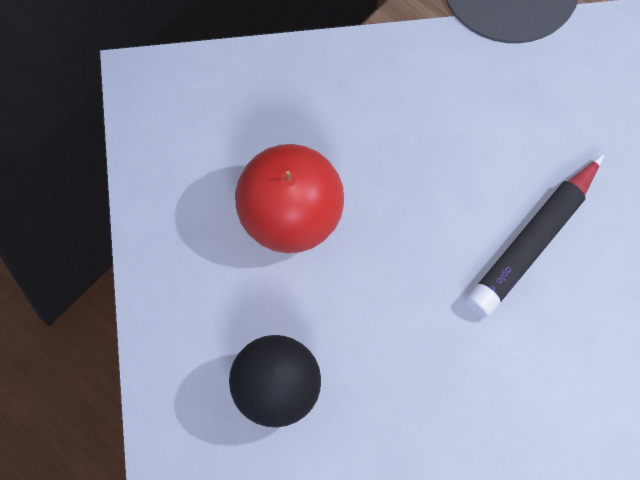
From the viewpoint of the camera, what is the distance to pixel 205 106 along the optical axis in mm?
956

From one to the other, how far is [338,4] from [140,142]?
36.39 inches

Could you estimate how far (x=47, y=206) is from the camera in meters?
1.545

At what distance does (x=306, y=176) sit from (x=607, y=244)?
0.209 meters

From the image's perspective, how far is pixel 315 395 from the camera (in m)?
0.848

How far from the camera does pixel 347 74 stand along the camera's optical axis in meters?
0.965

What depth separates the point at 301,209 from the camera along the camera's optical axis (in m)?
0.865

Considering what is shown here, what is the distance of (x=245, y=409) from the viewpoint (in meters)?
0.843

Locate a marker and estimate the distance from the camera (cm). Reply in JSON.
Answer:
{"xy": [531, 242], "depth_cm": 90.1}

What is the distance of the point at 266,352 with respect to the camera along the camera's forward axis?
2.754ft

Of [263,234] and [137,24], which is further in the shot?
[137,24]

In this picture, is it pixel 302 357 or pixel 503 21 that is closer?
pixel 302 357

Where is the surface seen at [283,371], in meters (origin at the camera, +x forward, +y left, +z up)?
(0.833, 0.022, -0.078)

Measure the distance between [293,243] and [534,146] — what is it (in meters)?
0.187

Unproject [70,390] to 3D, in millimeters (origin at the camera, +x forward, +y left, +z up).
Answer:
(1769, 316, -190)

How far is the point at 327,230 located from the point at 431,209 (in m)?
0.085

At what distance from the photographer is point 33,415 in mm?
1758

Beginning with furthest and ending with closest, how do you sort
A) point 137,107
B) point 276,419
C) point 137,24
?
1. point 137,24
2. point 137,107
3. point 276,419
